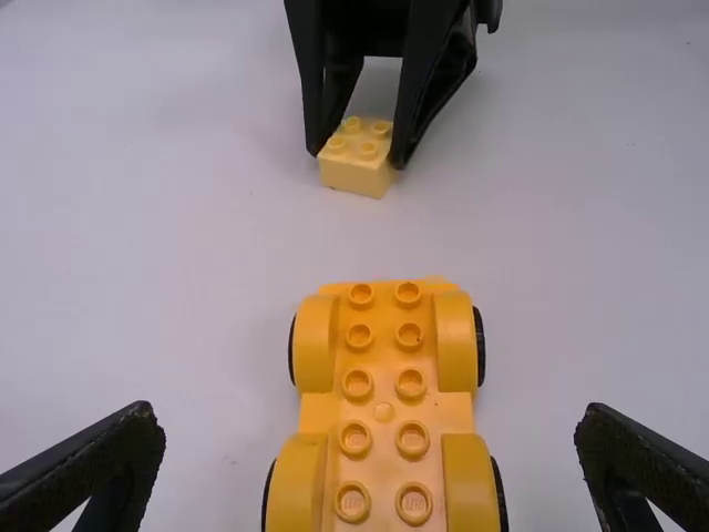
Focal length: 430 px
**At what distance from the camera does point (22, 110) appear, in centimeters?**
30.9

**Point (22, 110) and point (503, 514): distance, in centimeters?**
38.8

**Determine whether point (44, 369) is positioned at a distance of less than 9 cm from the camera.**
No

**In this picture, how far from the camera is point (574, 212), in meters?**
0.193

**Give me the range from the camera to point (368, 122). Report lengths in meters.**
0.216

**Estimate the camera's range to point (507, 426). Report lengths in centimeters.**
14.0

